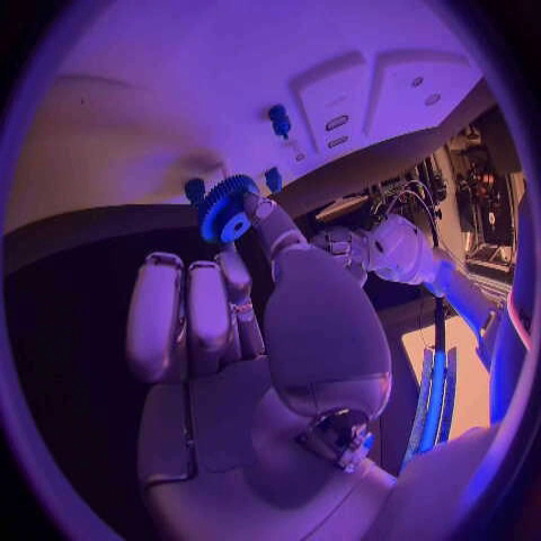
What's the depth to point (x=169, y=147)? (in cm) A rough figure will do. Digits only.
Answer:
9
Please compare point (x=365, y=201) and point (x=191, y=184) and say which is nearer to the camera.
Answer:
point (x=191, y=184)
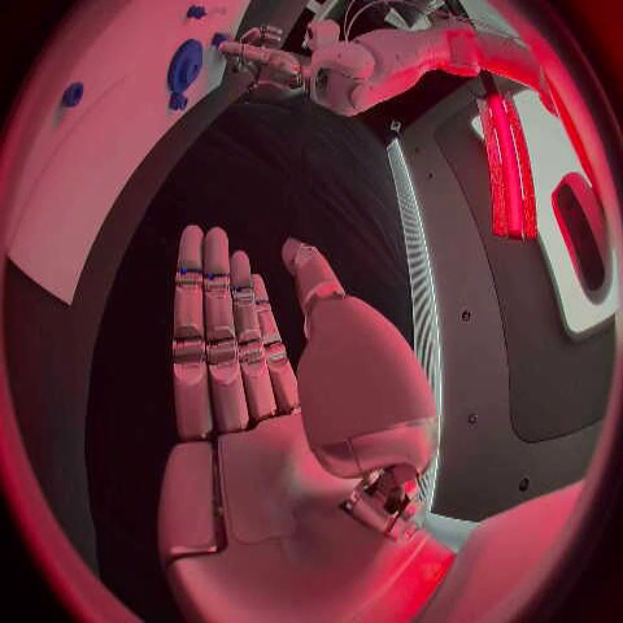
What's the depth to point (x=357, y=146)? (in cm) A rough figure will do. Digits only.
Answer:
143
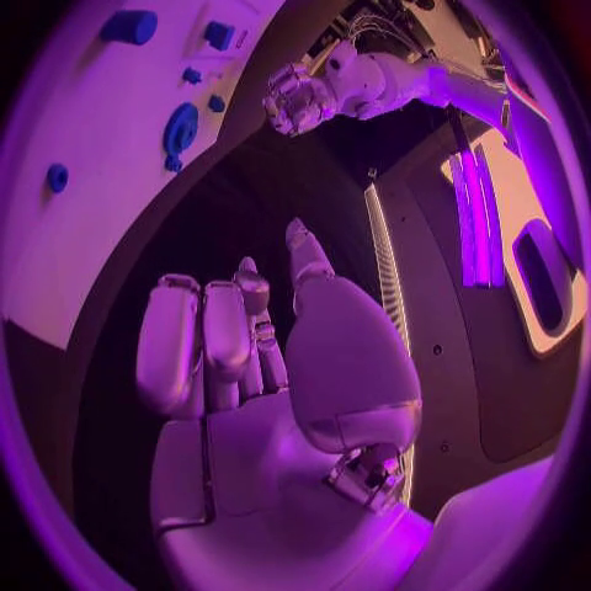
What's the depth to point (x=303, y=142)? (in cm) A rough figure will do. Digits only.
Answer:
161
